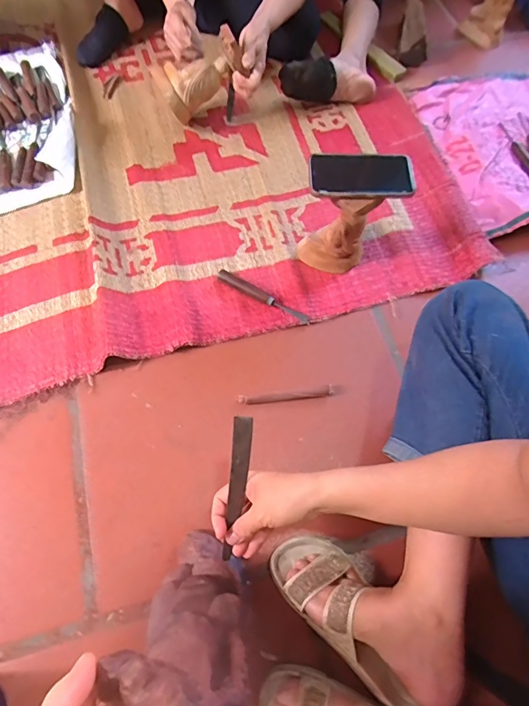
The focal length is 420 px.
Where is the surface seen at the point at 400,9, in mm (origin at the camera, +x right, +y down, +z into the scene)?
(317, -799, 979)

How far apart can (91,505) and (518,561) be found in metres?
0.52

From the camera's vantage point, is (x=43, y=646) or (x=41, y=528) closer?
(x=43, y=646)

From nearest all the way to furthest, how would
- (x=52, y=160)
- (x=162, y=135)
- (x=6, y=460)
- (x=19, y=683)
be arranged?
(x=19, y=683), (x=6, y=460), (x=52, y=160), (x=162, y=135)

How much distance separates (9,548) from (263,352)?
0.44 meters

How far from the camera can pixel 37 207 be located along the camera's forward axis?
0.79 metres

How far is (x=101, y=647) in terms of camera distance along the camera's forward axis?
51.0cm

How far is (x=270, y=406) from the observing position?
647 millimetres

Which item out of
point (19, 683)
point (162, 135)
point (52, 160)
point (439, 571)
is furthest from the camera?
point (162, 135)

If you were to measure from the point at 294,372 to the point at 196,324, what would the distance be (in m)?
0.18

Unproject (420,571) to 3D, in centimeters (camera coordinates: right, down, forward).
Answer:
(16.2, 22.7, 43.7)

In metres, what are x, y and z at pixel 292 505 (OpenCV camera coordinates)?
(0.028, 0.150, 0.416)

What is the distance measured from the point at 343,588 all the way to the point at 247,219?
62.1 cm

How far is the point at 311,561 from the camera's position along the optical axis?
1.731ft

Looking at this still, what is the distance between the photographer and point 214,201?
815mm

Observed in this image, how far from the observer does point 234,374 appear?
2.164 ft

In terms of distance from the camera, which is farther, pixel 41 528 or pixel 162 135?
pixel 162 135

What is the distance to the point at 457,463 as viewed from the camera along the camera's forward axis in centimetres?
38.2

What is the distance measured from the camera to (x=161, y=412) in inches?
24.98

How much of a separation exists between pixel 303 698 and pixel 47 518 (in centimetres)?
38.8

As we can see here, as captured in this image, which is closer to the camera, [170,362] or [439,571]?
[439,571]

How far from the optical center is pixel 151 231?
2.522 ft

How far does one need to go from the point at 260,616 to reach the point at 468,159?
0.88 metres
